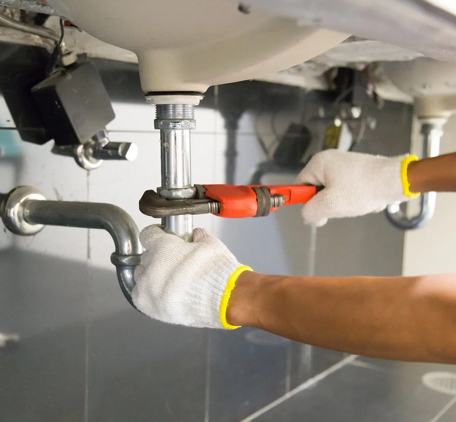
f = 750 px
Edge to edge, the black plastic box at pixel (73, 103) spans 9 cm.
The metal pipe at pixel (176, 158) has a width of 3 cm.
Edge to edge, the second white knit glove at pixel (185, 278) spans 10 cm.
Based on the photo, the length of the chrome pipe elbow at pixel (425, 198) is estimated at 23 cm.
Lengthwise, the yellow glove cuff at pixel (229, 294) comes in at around 7 cm.
